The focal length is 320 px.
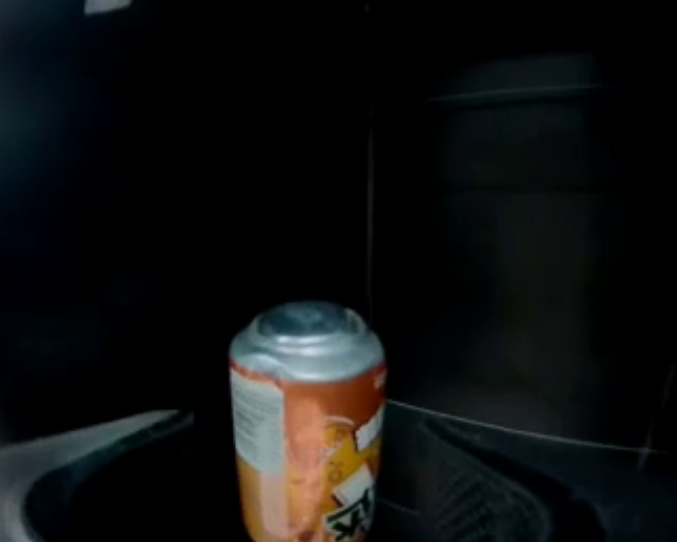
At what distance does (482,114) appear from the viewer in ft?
0.83

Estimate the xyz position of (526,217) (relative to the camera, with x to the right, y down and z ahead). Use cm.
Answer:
(15.8, -4.4, 24.7)

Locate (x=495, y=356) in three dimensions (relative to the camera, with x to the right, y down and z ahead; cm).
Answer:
(14.2, 7.7, 27.2)

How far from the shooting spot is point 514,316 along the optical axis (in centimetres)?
26.0

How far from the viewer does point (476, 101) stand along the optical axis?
25.3cm

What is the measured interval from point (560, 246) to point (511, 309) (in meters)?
0.07

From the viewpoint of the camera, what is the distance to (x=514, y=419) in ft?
0.88

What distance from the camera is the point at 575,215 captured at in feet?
0.74

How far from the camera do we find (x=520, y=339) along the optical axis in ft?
0.85

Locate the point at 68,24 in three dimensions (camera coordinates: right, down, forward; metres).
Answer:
(-0.115, -0.109, 0.087)

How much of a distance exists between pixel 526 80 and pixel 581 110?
0.05 metres

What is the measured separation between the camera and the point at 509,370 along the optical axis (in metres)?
0.27

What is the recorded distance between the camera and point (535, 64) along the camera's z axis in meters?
0.22

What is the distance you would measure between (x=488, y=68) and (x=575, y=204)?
0.453 feet

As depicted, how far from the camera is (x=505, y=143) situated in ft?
0.81
